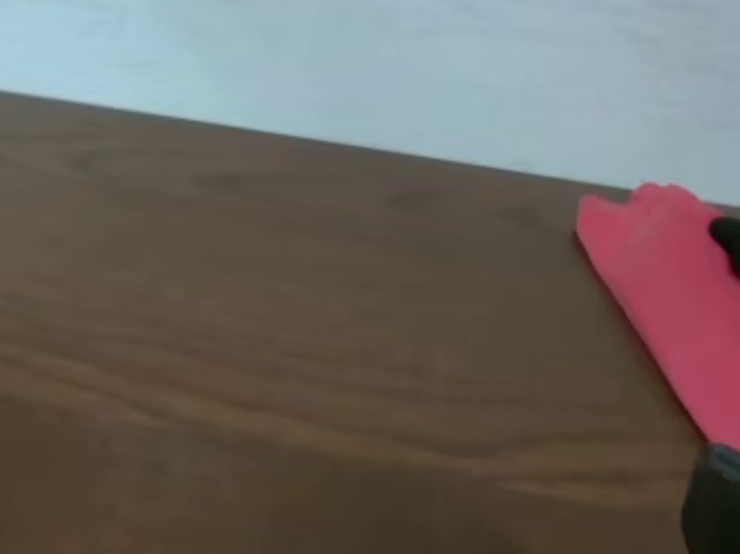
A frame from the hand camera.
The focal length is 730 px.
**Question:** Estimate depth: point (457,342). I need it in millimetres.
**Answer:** 404 millimetres

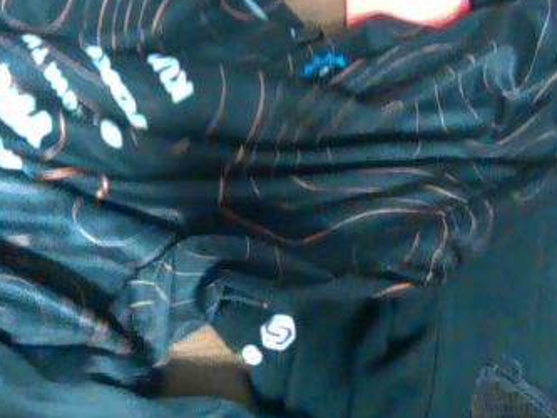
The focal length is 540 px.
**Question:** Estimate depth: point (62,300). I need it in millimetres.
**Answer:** 260 millimetres

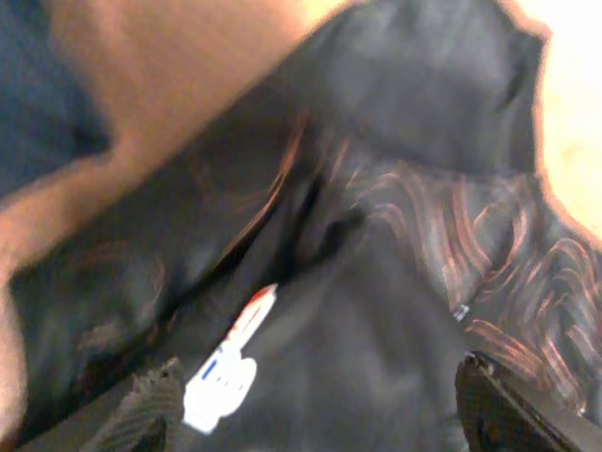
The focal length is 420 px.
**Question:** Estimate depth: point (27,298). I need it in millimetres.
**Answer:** 147 millimetres

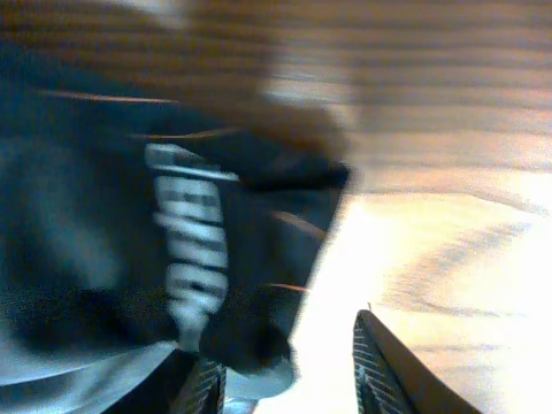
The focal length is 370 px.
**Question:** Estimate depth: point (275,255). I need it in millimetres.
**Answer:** 115 millimetres

